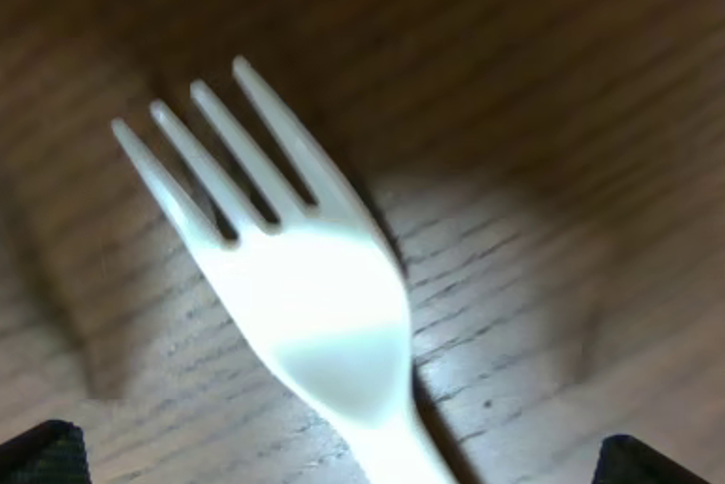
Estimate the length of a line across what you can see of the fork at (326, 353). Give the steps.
True span ~ 2.4 cm
Opposite edges: (283, 381), (407, 302)
Span in the image = sqrt((407 - 283)**2 + (381 - 302)**2) = 147 px
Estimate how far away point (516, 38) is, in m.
0.078
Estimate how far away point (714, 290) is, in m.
0.097
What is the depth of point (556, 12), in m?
0.077
